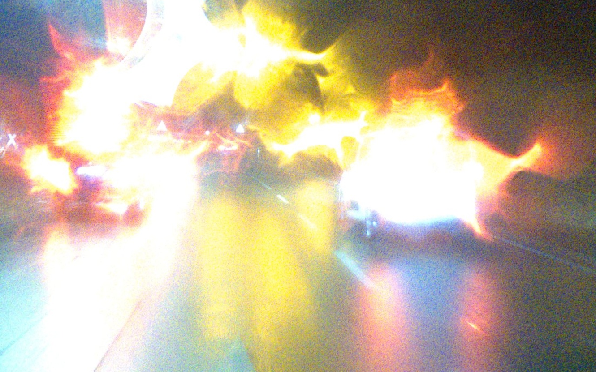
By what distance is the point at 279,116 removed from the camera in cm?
7708

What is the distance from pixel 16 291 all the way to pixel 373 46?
3333cm

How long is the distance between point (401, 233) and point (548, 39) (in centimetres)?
1529

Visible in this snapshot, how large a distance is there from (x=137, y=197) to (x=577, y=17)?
59.4ft

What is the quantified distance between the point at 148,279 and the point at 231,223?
21.5 ft

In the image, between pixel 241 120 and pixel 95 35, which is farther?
pixel 241 120

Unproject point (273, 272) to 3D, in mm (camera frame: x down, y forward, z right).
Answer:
(1017, 8985, -309)

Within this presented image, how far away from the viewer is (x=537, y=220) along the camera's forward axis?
13736 mm

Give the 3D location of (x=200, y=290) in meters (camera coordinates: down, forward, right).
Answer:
(1.06, 7.74, -1.05)

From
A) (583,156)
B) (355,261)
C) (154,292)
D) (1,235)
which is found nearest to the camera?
(154,292)

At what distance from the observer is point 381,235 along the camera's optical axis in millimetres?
11121

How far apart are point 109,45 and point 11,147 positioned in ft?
72.9

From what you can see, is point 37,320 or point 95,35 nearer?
point 37,320

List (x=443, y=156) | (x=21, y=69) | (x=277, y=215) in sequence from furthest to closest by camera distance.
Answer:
1. (x=21, y=69)
2. (x=277, y=215)
3. (x=443, y=156)

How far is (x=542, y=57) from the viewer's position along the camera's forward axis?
942 inches

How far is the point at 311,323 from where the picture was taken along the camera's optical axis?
6743 mm

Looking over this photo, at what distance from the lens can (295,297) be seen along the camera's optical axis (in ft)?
24.7

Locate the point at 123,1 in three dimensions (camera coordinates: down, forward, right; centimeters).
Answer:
(-708, 2857, -702)

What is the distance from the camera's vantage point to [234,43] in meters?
38.6

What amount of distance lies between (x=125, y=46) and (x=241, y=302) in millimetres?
23408

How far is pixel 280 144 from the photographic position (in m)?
77.4

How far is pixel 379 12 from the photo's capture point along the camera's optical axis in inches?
1527

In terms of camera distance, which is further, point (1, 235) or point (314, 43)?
point (314, 43)
